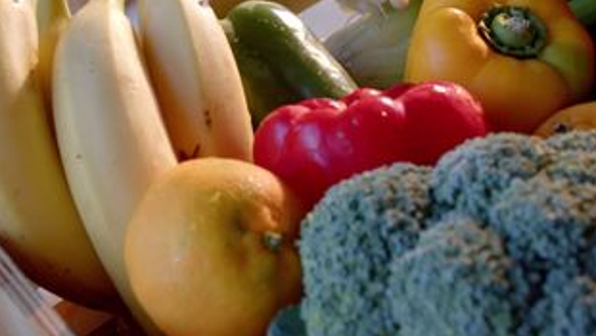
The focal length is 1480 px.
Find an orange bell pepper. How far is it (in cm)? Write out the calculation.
Location: (503, 47)
Opposite edges: (420, 10), (591, 85)
Span in the image = √((591 − 420)² + (85 − 10)²) = 187 px
Physical span ≈ 8.5 cm
Depth = focal length × physical span ÷ span in the image = 1480 × 8.5 ÷ 187 = 67.3 cm
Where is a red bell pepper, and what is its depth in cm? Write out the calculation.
Location: (365, 133)
Opposite edges: (255, 156), (483, 110)
Span in the image = √((483 − 255)² + (156 − 110)²) = 233 px
Physical span ≈ 9.7 cm
Depth = focal length × physical span ÷ span in the image = 1480 × 9.7 ÷ 233 = 61.6 cm
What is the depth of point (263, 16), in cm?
76.1
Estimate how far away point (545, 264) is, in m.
0.499
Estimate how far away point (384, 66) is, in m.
0.779
